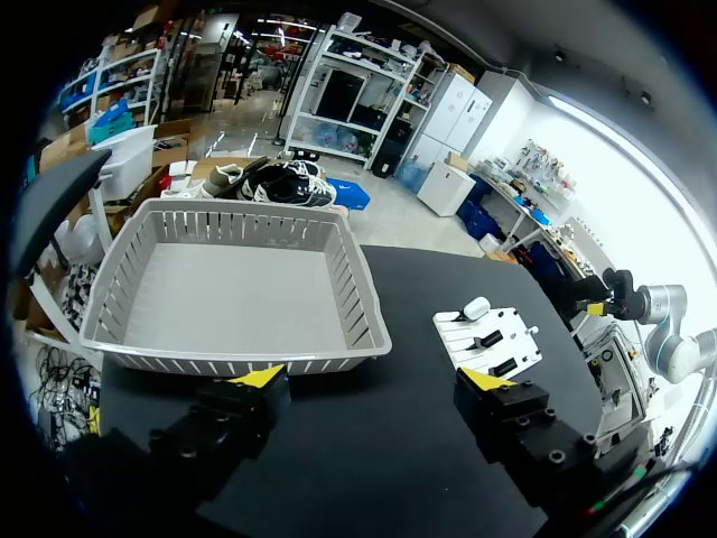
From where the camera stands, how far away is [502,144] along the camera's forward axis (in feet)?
9.716

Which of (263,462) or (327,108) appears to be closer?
(263,462)

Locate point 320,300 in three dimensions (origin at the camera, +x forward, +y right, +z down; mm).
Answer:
(338, -79, 27)

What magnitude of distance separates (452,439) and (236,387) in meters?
0.299

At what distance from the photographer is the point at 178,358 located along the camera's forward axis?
0.141 metres

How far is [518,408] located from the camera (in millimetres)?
62

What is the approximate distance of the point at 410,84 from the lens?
231.0cm

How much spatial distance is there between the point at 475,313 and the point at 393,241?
1668mm

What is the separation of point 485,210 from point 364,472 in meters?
3.914

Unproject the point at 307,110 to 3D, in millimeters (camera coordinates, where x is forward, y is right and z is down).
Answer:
(2280, -836, -2133)

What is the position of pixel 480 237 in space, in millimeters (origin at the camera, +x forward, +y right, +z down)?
(2884, 1393, -600)

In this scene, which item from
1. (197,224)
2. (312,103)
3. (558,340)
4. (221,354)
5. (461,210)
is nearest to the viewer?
(221,354)

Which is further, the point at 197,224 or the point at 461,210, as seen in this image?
the point at 461,210

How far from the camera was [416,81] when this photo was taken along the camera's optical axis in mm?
2323

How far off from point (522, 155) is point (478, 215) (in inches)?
59.45

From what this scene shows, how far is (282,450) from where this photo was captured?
0.184 meters

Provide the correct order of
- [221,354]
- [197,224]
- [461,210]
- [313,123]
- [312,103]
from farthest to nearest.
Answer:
1. [461,210]
2. [313,123]
3. [312,103]
4. [197,224]
5. [221,354]

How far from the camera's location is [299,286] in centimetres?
33.9

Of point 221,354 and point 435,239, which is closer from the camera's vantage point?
point 221,354

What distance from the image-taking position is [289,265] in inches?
14.13

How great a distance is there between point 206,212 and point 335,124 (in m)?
3.013

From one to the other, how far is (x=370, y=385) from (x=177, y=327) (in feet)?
0.846

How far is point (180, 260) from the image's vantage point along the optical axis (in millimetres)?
270
